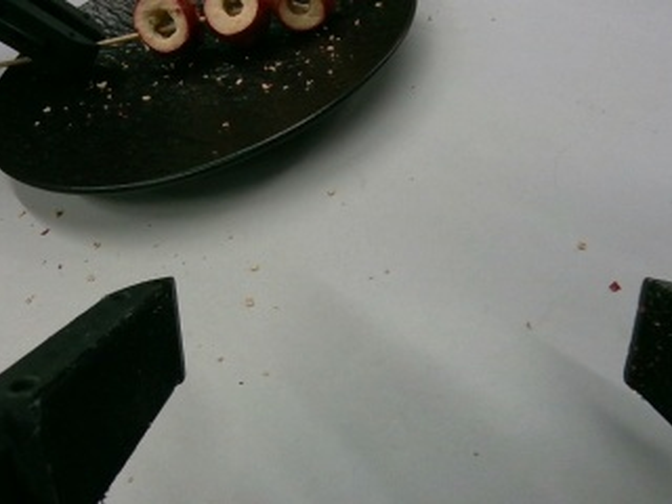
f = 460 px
- how far away is pixel (374,57) from the camera in this shot
Options: 6.9 inches | 10.4 inches | 15.6 inches
- 6.9 inches
- how far away is pixel (379,236) from the camera in this shot
Options: 6.0 inches | 3.2 inches
- 6.0 inches
- how far away is pixel (76,24) from the camera in this shot
Options: 2.2 inches | 9.3 inches | 19.0 inches | 4.6 inches
- 9.3 inches
- how far away is pixel (578,397) from the camera in this shot
Options: 4.2 inches | 9.0 inches
- 4.2 inches
- how far away is pixel (452,211) from the camera in this shot
Options: 1.4 inches | 2.9 inches | 0.7 inches | 5.9 inches
- 5.9 inches
- how far away is pixel (595,164) from the camera in this shot
Options: 5.8 inches | 3.2 inches
- 5.8 inches
- please estimate depth for pixel (213,297)
Options: 3.1 inches | 6.0 inches | 23.1 inches | 11.8 inches
- 6.0 inches
- How far is it from pixel (213,297) over to pixel (595,164)?
Options: 1.6 inches | 5.3 inches | 9.6 inches | 2.9 inches
- 5.3 inches
